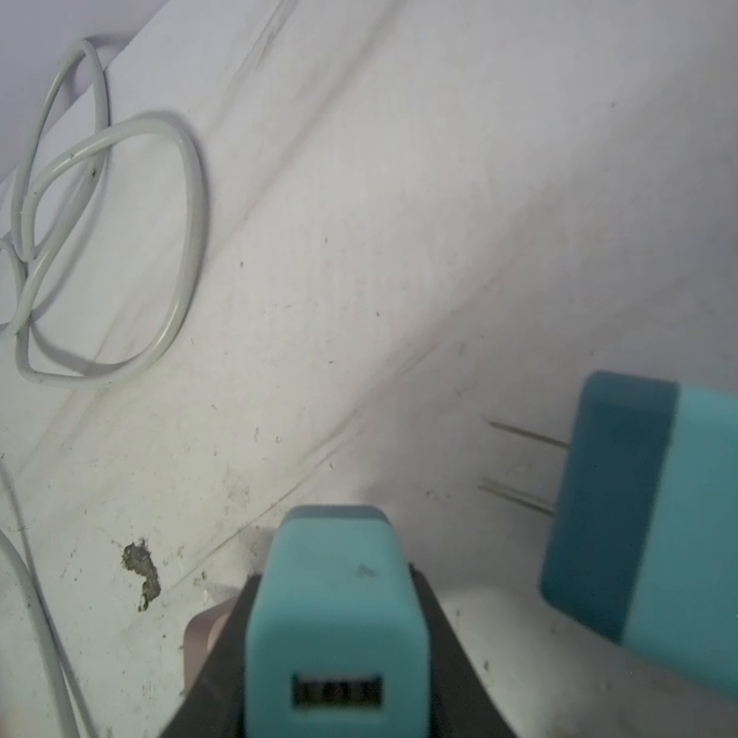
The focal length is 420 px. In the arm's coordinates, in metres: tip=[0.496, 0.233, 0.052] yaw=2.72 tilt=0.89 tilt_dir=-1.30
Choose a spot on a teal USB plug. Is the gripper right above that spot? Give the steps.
Teal USB plug: pixel (333, 638)
Spot straight below the gripper: (392, 562)
Error right in the image ≈ 0.026 m, after correcting for the viewing angle (in raw pixels, the point is left of the landing spot)
Error up in the image ≈ 0.008 m, after correcting for the viewing angle (in raw pixels, the point is below the landing spot)
Image right, in the arm's axes = (cos(yaw), sin(yaw)) = (cos(2.72), sin(2.72)) = (-0.912, 0.409)
Image up, in the arm's axes = (-sin(yaw), cos(yaw)) = (-0.409, -0.912)
Move = error right · image right + error up · image up = 0.026 · (-0.912, 0.409) + 0.008 · (-0.409, -0.912) = (-0.027, 0.003) m
Goal = tip + move = (0.496, 0.233) + (-0.027, 0.003) = (0.469, 0.236) m
Distance to move = √((-0.027)² + 0.003²) = 0.027 m
Lined up (within 0.02 m)? 0.027 ≥ 0.02, so no
